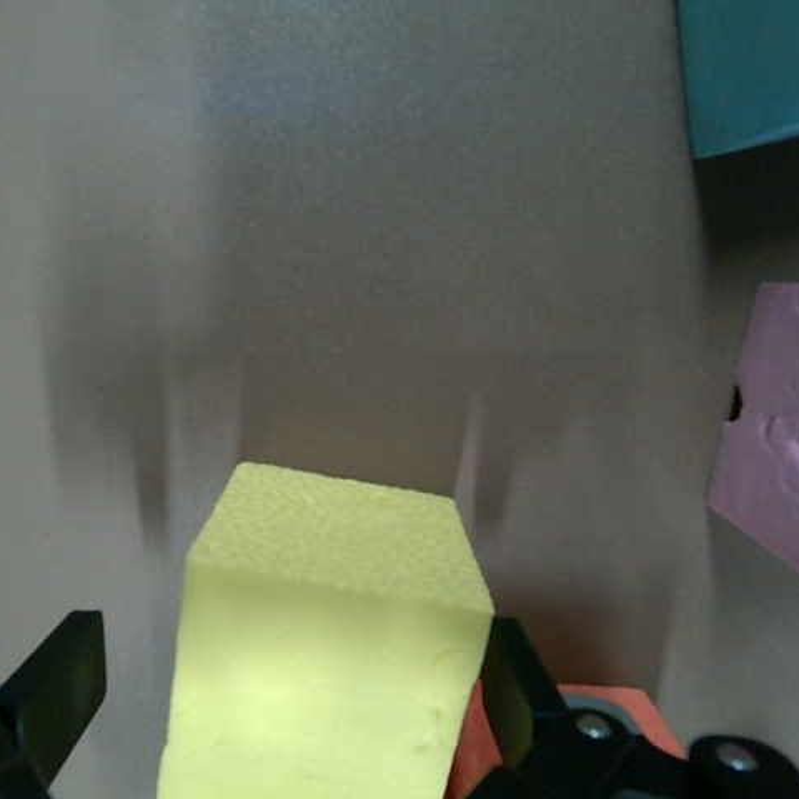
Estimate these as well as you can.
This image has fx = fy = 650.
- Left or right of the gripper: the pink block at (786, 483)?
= right
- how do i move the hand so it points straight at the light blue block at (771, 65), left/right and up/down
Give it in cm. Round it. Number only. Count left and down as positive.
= [-10, -13]
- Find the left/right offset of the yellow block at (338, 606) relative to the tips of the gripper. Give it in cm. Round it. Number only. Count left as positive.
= -1
